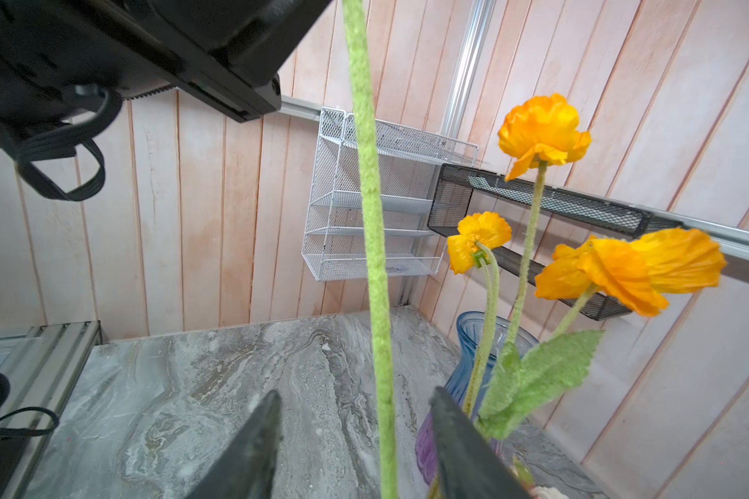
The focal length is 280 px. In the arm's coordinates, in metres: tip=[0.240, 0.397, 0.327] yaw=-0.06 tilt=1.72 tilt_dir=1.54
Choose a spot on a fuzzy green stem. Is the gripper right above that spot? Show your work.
Fuzzy green stem: pixel (591, 290)
Where the gripper would land: (351, 403)
Error right in the image: about 0.120 m
Error up in the image: about 0.054 m
Image right, in the arm's axes = (cos(yaw), sin(yaw)) = (cos(-0.06), sin(-0.06)) = (0.998, -0.060)
Image up, in the arm's axes = (-sin(yaw), cos(yaw)) = (0.060, 0.998)
Move = error right * image right + error up * image up = 0.120 * (0.998, -0.060) + 0.054 * (0.060, 0.998) = (0.123, 0.047) m
New position = tip + move = (0.240, 0.397) + (0.123, 0.047) = (0.363, 0.444) m
Distance to move = sqrt(0.123^2 + 0.047^2) = 0.132 m
Lined up (within 0.02 m)? 0.132 >= 0.02, so no
